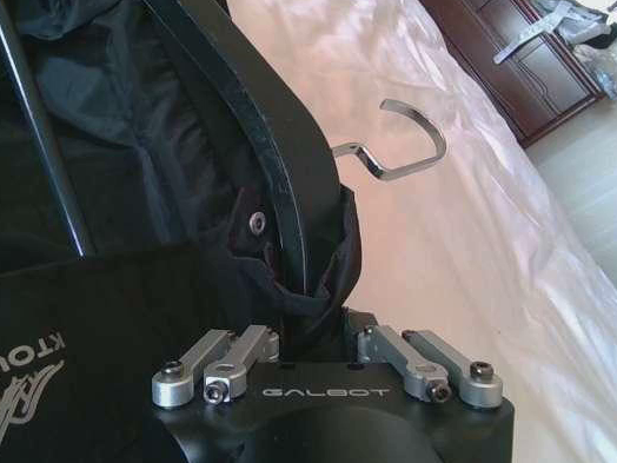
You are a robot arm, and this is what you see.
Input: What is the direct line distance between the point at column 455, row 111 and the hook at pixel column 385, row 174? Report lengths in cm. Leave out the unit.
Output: 53.2
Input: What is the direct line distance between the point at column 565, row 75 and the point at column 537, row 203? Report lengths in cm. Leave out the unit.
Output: 174.6
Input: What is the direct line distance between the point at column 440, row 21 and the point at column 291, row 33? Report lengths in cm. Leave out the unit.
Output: 248.0
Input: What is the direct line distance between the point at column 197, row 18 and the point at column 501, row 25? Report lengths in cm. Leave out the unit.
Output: 271.5
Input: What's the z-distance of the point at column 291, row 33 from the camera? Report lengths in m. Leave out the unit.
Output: 0.507
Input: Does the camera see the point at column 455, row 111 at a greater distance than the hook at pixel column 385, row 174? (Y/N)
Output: Y.
